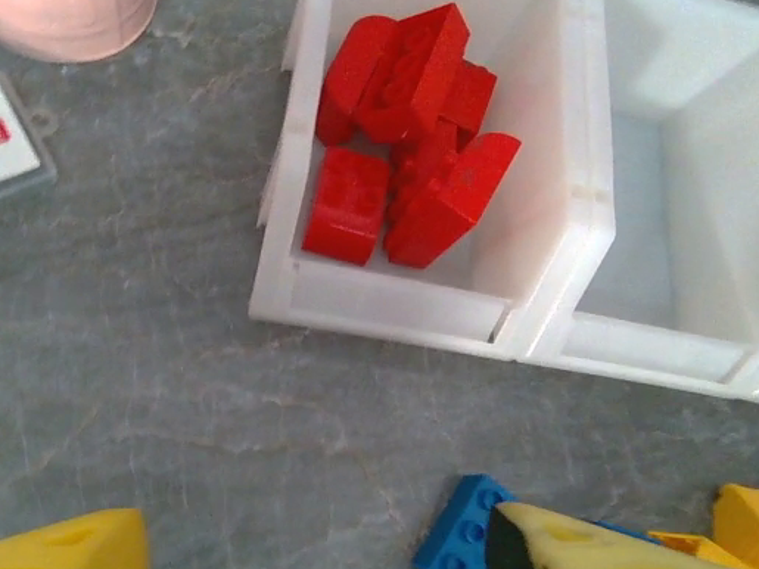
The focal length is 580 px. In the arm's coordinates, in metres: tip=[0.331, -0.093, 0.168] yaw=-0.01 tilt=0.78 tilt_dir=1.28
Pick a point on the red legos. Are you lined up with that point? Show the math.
Red legos: pixel (408, 130)
Where the gripper would land if lowered straight down: (217, 512)
Gap right in the picture ≈ 0.073 m
Gap up in the picture ≈ 0.162 m
Picture right, in the arm's axes = (cos(yaw), sin(yaw)) = (cos(-0.01), sin(-0.01)) = (1.000, -0.010)
Picture up, in the arm's axes = (-sin(yaw), cos(yaw)) = (0.010, 1.000)
Move = gap right * picture right + gap up * picture up = 0.073 * (1.000, -0.010) + 0.162 * (0.010, 1.000) = (0.075, 0.161) m
Goal = tip + move = (0.331, -0.093) + (0.075, 0.161) = (0.406, 0.068) m
Length of the move = sqrt(0.075^2 + 0.161^2) = 0.178 m
Lined up (within 0.02 m)? 0.178 >= 0.02, so no
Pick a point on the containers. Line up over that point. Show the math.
Containers: pixel (386, 305)
Where the gripper would land if lowered straight down: (217, 512)
Gap right in the picture ≈ 0.061 m
Gap up in the picture ≈ 0.081 m
Picture right, in the arm's axes = (cos(yaw), sin(yaw)) = (cos(-0.01), sin(-0.01)) = (1.000, -0.010)
Picture up, in the arm's axes = (-sin(yaw), cos(yaw)) = (0.010, 1.000)
Move = gap right * picture right + gap up * picture up = 0.061 * (1.000, -0.010) + 0.081 * (0.010, 1.000) = (0.062, 0.080) m
Goal = tip + move = (0.331, -0.093) + (0.062, 0.080) = (0.393, -0.013) m
Length of the move = sqrt(0.062^2 + 0.080^2) = 0.101 m
Already lined up (within 0.02 m)? 0.101 >= 0.02, so no
